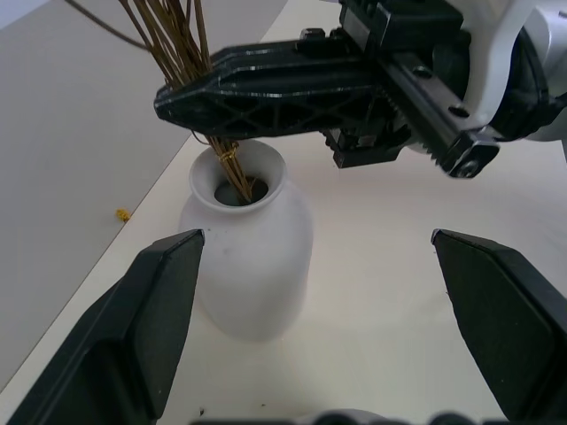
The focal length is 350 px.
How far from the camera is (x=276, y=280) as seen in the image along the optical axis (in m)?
0.192

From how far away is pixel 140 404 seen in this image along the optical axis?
2.58 inches

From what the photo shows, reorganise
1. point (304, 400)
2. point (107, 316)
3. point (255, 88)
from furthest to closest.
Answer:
1. point (304, 400)
2. point (255, 88)
3. point (107, 316)

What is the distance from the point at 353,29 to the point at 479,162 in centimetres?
6.8

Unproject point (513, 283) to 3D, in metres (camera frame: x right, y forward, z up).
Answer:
(0.046, 0.069, -0.014)

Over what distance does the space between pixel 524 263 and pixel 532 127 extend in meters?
0.089

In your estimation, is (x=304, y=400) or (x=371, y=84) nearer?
(x=371, y=84)

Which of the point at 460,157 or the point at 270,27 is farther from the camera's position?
the point at 270,27

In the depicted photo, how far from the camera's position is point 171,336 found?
0.076 metres

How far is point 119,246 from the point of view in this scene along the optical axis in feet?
1.009

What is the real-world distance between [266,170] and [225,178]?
2.1 centimetres

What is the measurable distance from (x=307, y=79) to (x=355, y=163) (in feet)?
0.160

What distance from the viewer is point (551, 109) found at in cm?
13.0

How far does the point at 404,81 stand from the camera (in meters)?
0.106

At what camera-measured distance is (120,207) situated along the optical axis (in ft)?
1.106

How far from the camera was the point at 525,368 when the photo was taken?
65mm

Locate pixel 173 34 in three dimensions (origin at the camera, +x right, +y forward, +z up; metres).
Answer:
(-0.032, 0.101, 0.052)

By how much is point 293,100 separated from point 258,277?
0.332 feet

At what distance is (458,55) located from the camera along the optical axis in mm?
119

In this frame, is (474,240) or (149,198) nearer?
(474,240)

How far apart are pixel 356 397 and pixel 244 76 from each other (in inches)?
8.44

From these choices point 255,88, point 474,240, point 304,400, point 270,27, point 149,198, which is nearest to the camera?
point 474,240

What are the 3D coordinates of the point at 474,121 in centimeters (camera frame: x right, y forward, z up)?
(5.2, 9.4, 2.5)
